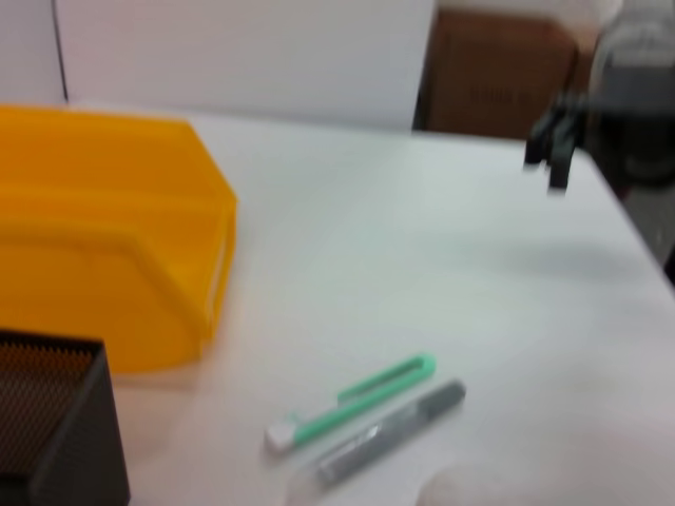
Which is closer to the camera if you compare point (525, 295) and point (270, 30)?
point (525, 295)
Figure out whether point (222, 341) or point (357, 84) is nearer the camera.
point (222, 341)
Of point (32, 249) and point (542, 56), which lies nearer to the camera?
point (32, 249)
In this picture, how far from the camera is point (410, 394), in millimetres? Digits only.
406
